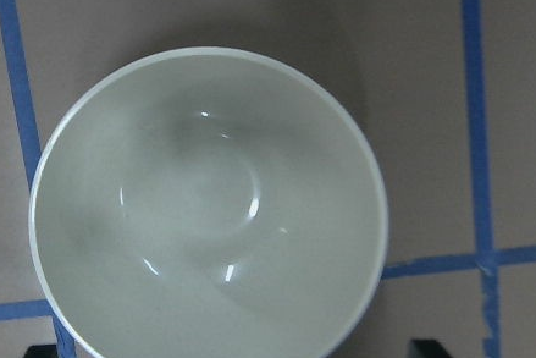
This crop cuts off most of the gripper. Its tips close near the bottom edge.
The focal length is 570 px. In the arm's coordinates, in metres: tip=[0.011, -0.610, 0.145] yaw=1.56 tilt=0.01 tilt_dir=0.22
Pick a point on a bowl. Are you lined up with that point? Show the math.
Bowl: pixel (210, 210)
Going straight down, the gripper lands at: (209, 221)
Error right in the image ~ 0.001 m
Error up in the image ~ 0.006 m
Image right, in the arm's axes = (cos(yaw), sin(yaw)) = (cos(1.56), sin(1.56)) = (0.011, 1.000)
Image up, in the arm's axes = (-sin(yaw), cos(yaw)) = (-1.000, 0.011)
Move = error right * image right + error up * image up = 0.001 * (0.011, 1.000) + 0.006 * (-1.000, 0.011) = (-0.006, 0.001) m
New position = tip + move = (0.011, -0.610) + (-0.006, 0.001) = (0.005, -0.609) m
Distance to move = sqrt((-0.006)**2 + 0.001**2) = 0.006 m
Lined up (within 0.02 m)? 0.006 < 0.02, so yes
